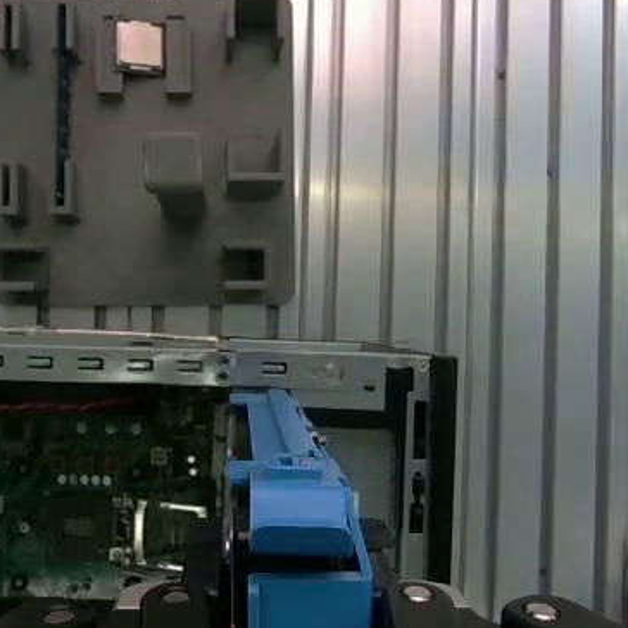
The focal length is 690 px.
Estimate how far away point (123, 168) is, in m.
0.472
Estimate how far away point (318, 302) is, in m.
0.483
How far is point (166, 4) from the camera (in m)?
0.477
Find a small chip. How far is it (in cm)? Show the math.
Position in the image: (142, 43)
Edges: (139, 21), (139, 71)
Size in the image = 71 - 21 = 50 px
Real size ≈ 3.5 cm
Depth = focal length × real size / size in the image = 690 × 3.5 / 50 = 48.3 cm
